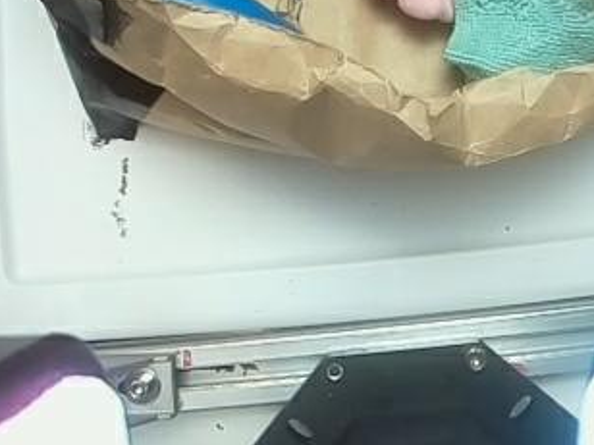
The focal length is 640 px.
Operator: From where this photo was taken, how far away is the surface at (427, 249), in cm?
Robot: approximately 29.7 centimeters
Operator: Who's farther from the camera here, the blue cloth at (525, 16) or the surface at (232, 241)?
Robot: the surface at (232, 241)
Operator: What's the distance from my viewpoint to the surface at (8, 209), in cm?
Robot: approximately 30.7 centimeters
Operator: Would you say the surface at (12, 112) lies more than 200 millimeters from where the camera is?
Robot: yes
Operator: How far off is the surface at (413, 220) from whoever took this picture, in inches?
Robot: approximately 11.7 inches
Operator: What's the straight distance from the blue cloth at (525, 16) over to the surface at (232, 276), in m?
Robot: approximately 0.174 meters
